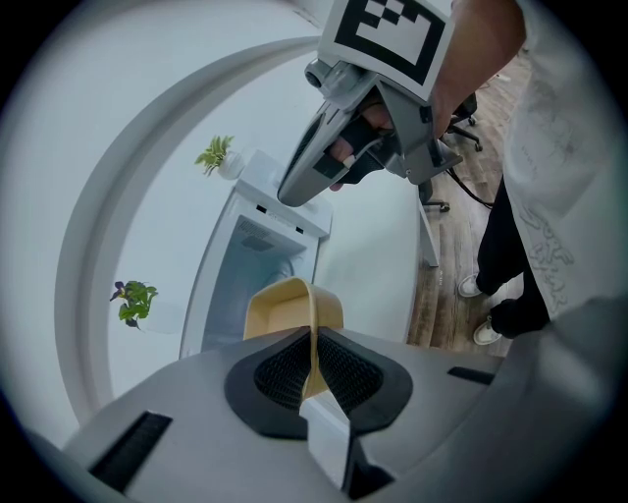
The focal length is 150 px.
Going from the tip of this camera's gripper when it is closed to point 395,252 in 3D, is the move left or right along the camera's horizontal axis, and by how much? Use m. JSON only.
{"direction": "right", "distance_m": 0.140}

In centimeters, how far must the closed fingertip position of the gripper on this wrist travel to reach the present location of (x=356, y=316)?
17.8

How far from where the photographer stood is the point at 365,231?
0.313 meters

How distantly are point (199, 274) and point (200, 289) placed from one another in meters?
0.023

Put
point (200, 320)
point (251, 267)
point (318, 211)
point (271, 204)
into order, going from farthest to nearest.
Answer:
point (251, 267) → point (318, 211) → point (271, 204) → point (200, 320)

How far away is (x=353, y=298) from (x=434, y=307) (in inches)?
24.25

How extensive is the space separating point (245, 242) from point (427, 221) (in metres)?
0.581

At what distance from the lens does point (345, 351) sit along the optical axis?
0.075 meters

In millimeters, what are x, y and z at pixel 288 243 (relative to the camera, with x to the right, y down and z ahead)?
(-59, -25, 353)

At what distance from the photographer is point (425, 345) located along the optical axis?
540mm

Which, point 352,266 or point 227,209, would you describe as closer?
point 227,209

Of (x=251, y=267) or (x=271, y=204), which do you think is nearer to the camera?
(x=271, y=204)

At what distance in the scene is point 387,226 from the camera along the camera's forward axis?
0.908 feet

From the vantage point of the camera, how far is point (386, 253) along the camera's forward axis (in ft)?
0.853

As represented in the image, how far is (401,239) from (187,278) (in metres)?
0.695

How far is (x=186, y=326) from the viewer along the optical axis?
0.169 metres

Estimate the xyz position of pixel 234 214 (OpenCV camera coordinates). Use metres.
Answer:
(-0.146, -0.071, 0.248)

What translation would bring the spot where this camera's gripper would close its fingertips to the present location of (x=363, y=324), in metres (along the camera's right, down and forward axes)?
(0.082, 0.075, 0.134)

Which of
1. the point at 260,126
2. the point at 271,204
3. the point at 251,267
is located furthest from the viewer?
the point at 260,126

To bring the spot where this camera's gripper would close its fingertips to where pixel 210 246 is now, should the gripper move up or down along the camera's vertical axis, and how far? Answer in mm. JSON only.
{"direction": "up", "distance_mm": 65}

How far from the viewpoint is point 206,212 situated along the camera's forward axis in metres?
0.518

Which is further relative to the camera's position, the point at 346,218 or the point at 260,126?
the point at 260,126

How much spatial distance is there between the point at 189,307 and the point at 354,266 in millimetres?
305

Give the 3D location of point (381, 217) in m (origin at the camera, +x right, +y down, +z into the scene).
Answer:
(0.143, -0.076, 0.293)

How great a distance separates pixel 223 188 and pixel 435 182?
47.87 inches

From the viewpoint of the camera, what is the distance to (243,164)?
10.33 inches

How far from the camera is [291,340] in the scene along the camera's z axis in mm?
86
